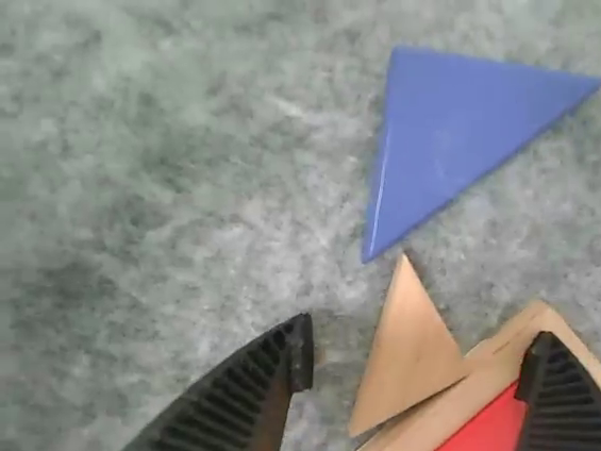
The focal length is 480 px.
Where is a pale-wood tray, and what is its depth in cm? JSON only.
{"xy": [404, 447], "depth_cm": 11.6}
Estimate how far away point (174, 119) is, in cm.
10.5
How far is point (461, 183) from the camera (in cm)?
10.5
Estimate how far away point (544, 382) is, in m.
0.101
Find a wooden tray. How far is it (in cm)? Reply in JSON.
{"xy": [484, 372], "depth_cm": 11.6}
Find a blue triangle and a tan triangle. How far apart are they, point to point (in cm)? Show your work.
Blue triangle: at (457, 122), depth ≈ 10.2 cm
Tan triangle: at (406, 356), depth ≈ 11.5 cm
Gap across the image ≈ 5.3 cm
Depth gap = 11.5 - 10.2 = 1.3 cm
Straight-line distance = sqrt(gap across the image^2 + depth gap^2) = sqrt(5.3^2 + 1.3^2) = 5.5 cm
